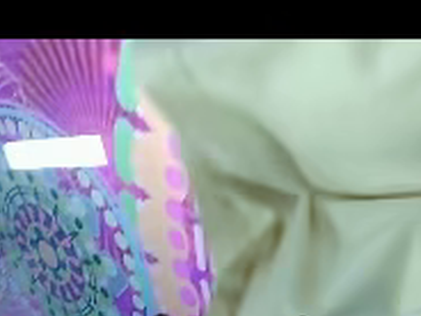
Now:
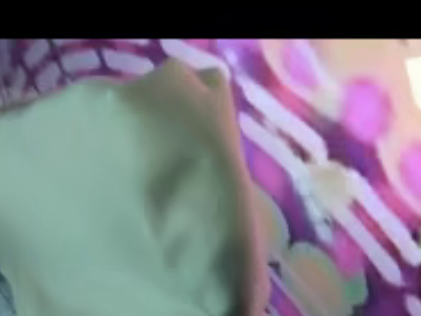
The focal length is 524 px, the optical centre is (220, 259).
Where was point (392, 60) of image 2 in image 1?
out of view
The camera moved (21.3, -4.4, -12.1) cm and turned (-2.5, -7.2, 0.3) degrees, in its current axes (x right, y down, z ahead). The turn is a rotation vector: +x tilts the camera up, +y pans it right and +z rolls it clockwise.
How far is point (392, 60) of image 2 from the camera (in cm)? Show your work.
Match in image 1: out of view, so can't triangulate
Depth ≈ 14.7 cm
